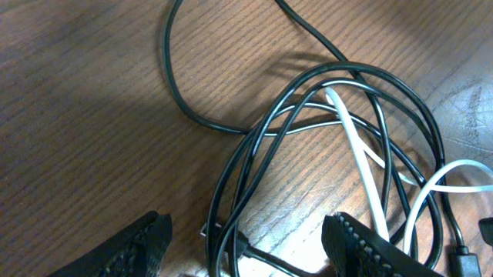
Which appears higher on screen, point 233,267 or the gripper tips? the gripper tips
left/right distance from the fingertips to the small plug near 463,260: right: 5.1 inches
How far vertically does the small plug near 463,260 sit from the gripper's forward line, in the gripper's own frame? down: 2.3 inches
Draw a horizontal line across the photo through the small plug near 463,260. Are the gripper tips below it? no
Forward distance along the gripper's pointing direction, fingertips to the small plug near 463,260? approximately 1.2 inches
